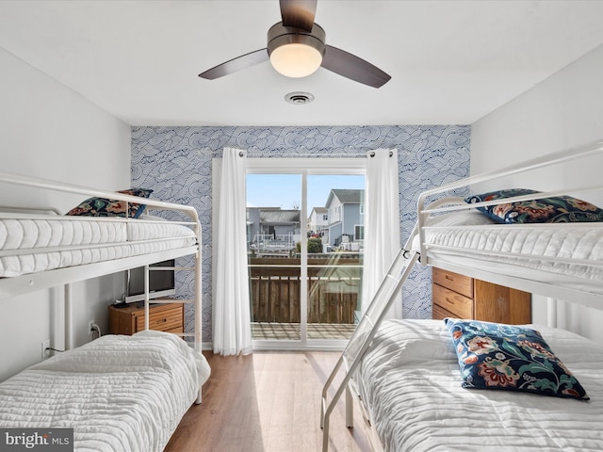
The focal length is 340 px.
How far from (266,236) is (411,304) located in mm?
1782

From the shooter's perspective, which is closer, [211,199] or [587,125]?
[587,125]

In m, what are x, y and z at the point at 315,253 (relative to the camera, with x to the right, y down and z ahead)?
(0.16, 0.32, 3.97)

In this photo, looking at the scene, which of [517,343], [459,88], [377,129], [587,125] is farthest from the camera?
[377,129]

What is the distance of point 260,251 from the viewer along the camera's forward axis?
3.98 metres

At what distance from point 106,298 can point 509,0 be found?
384 cm

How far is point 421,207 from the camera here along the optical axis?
73.9 inches

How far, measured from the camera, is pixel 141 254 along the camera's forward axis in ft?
6.49

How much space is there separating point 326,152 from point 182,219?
177 centimetres

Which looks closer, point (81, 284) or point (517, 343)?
point (517, 343)

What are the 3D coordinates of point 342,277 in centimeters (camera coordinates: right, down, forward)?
(47, 59, 394)

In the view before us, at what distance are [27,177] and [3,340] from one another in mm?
1762

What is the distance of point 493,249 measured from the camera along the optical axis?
1292 mm

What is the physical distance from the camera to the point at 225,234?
3.69m

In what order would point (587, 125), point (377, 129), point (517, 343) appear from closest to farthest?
point (517, 343), point (587, 125), point (377, 129)

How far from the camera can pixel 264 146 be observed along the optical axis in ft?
12.5

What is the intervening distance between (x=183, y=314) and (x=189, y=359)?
1200 millimetres

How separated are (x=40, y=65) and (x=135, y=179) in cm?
153

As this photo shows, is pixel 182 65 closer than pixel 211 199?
Yes

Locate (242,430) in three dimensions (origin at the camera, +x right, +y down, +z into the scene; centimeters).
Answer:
(-40, 140, 235)

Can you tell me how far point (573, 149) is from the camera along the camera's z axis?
2.92 feet

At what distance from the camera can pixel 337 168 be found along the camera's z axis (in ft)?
12.7

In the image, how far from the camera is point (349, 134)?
3781mm
